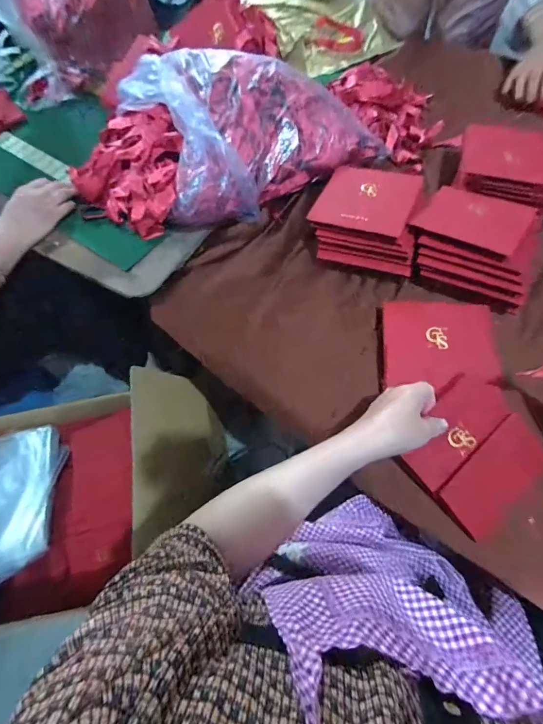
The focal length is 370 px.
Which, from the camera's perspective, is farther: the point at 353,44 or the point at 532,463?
the point at 353,44

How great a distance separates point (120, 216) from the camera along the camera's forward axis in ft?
1.978

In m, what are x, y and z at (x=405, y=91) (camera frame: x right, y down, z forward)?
(0.289, -0.585, 0.754)

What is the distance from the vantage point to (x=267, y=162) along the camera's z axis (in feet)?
1.878

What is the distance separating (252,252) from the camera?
60.0 centimetres

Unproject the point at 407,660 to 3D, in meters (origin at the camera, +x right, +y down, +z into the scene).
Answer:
(0.084, 0.183, 0.239)

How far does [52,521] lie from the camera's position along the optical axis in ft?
2.501

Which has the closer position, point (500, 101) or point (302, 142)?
point (302, 142)

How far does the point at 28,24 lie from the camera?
68.4cm

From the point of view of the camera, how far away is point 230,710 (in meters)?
0.174

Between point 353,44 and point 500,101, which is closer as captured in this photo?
point 500,101

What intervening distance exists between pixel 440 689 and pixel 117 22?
1.186m

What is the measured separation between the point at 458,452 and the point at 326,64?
2.985 ft

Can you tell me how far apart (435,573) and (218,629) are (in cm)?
33.5

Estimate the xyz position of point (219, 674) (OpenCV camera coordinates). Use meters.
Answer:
(-0.026, 0.152, 0.189)

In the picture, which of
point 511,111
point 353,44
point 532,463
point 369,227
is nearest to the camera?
point 532,463

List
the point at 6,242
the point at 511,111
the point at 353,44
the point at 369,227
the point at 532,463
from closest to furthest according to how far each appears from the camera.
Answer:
the point at 532,463 → the point at 369,227 → the point at 6,242 → the point at 511,111 → the point at 353,44

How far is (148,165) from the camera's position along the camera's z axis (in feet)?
1.816

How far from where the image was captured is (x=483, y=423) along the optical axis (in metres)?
0.445

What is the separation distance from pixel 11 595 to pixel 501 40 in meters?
1.596

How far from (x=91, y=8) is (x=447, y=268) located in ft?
2.931

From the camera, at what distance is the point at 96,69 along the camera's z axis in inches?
30.33

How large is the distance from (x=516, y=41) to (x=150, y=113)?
0.874 metres
